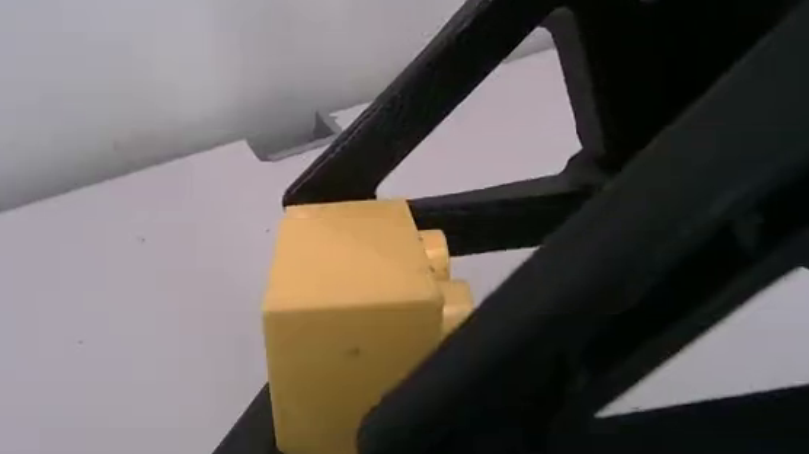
**Question:** Report the depth value at the yellow block near (x=352, y=363).
[a] 3.2 centimetres [b] 6.6 centimetres [c] 1.5 centimetres
**Answer:** [b] 6.6 centimetres

**Question:** In the wrist camera image, does the gripper need to move up or down to point straight at the yellow block near (x=352, y=363)?
[a] down [b] up
**Answer:** [b] up

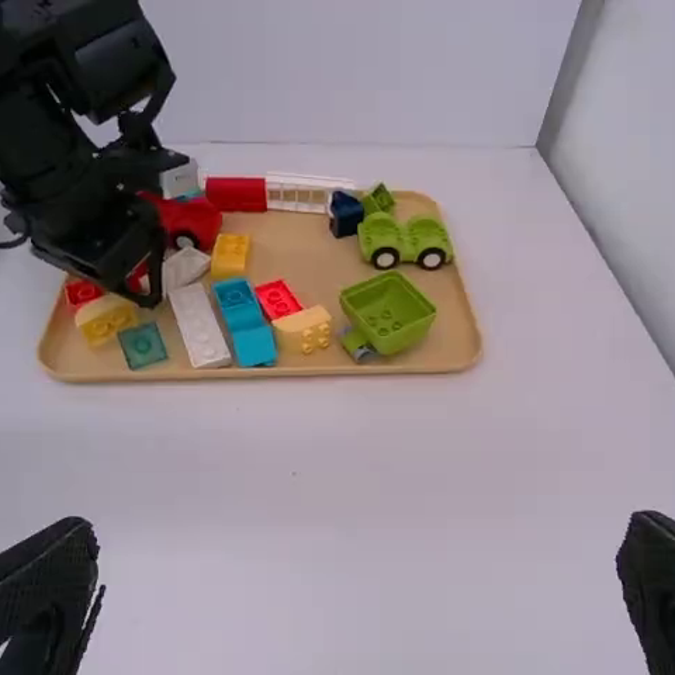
**Question:** Report the depth value at the teal block.
[a] 72.4 centimetres [b] 46.3 centimetres
**Answer:** [b] 46.3 centimetres

